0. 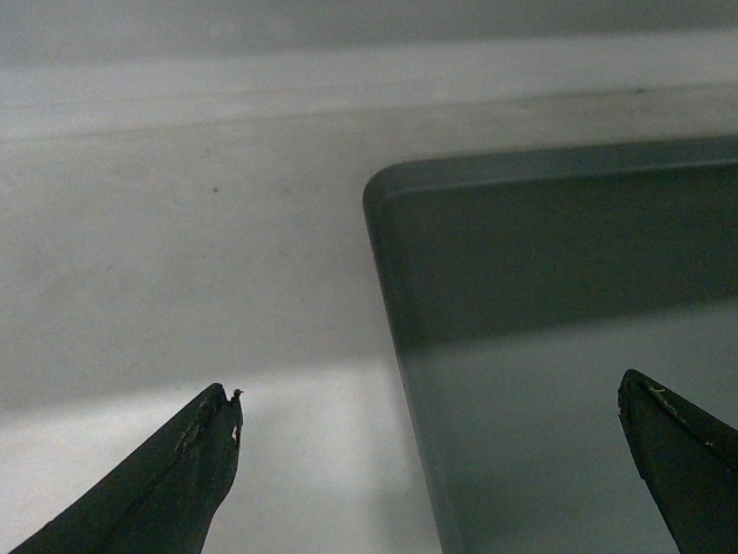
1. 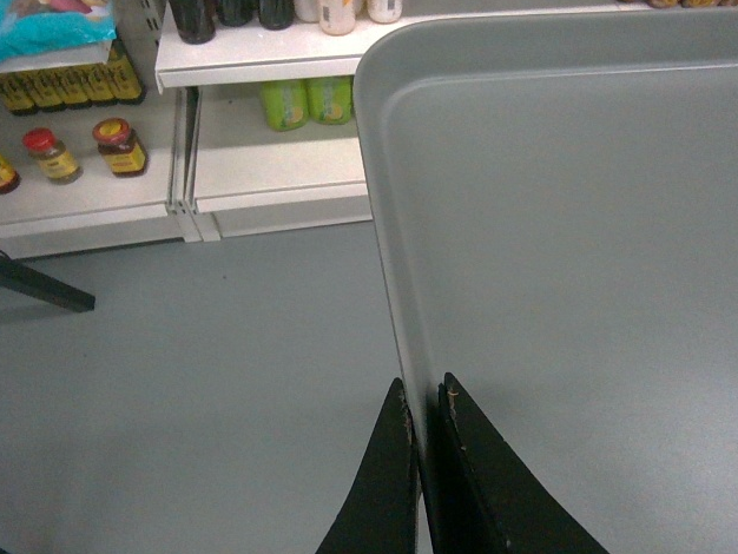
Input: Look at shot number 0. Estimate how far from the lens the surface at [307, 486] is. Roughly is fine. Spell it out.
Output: Eighteen centimetres
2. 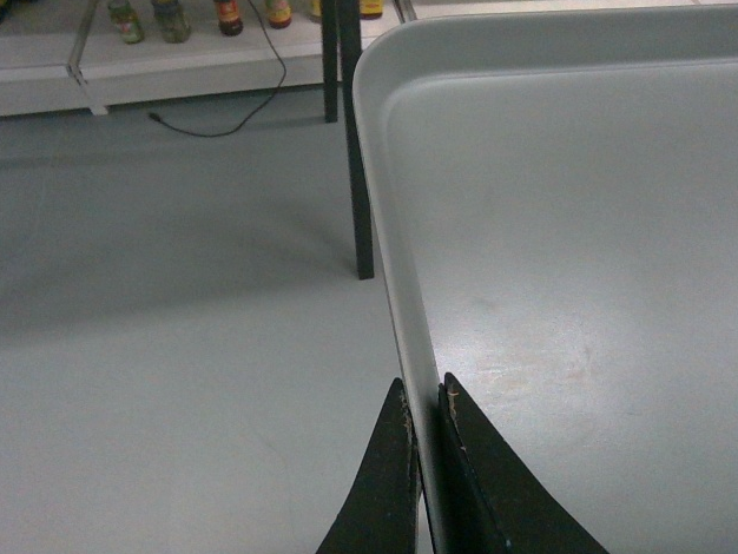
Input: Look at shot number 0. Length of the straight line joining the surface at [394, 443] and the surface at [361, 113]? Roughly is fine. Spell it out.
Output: Twenty-five centimetres
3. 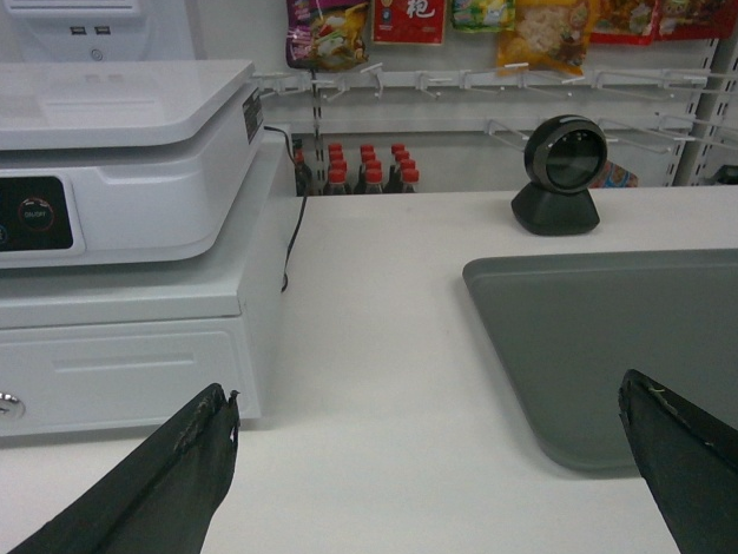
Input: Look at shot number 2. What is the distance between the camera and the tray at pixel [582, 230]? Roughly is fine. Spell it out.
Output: Twelve centimetres
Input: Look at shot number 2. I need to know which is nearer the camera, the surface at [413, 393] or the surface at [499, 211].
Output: The surface at [413, 393]
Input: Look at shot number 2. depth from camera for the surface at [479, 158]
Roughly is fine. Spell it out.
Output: Fourteen centimetres
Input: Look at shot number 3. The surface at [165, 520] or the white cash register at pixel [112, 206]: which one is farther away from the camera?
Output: The white cash register at pixel [112, 206]
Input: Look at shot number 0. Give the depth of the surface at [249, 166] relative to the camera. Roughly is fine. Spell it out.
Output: Thirty-one centimetres
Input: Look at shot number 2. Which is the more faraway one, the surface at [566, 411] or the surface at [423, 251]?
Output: The surface at [423, 251]
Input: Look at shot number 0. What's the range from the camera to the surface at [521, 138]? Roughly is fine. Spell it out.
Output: Thirty-four centimetres
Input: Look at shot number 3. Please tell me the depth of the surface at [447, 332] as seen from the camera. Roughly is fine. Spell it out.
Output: Forty-one centimetres
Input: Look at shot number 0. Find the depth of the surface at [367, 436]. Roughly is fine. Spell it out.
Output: Nineteen centimetres
